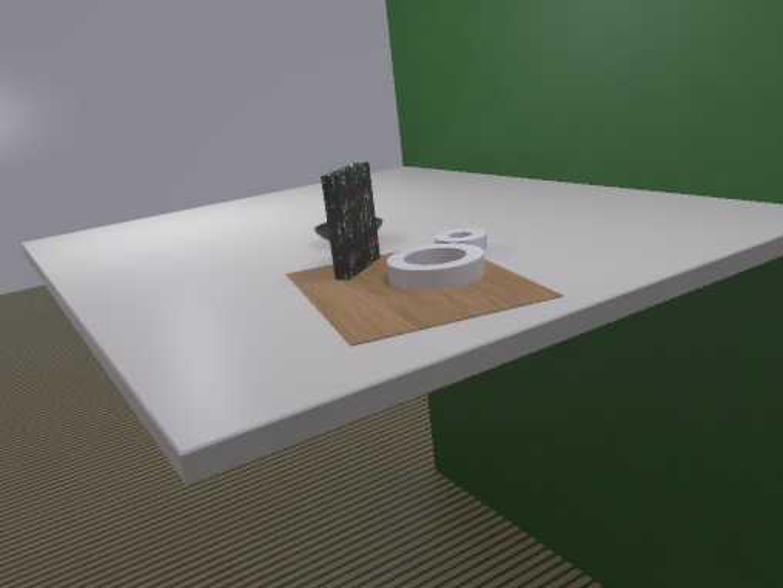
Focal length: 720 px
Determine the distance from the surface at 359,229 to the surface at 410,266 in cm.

11.5

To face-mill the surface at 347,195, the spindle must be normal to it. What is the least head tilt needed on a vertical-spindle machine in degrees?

89

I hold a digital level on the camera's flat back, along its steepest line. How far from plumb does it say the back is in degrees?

17

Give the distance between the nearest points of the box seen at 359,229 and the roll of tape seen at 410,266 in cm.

4.7

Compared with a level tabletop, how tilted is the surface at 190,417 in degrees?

0

